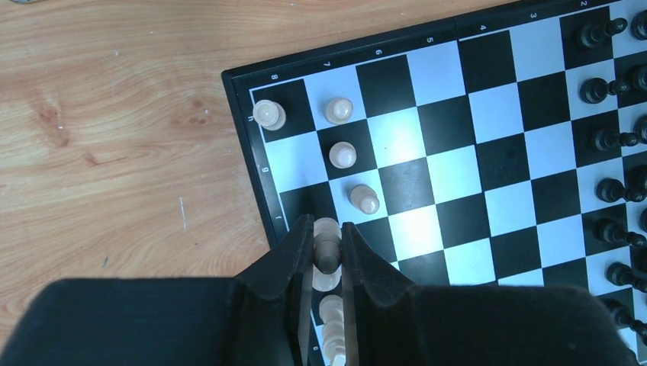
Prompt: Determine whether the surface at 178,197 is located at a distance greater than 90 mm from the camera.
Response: Yes

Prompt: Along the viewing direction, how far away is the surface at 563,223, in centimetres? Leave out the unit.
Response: 21.9

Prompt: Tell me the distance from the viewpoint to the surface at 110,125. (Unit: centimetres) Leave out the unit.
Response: 20.8

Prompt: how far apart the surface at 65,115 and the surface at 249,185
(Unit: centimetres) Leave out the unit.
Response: 12.2

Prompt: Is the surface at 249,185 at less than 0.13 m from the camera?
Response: No

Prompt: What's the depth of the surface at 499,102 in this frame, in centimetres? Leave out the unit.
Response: 20.3

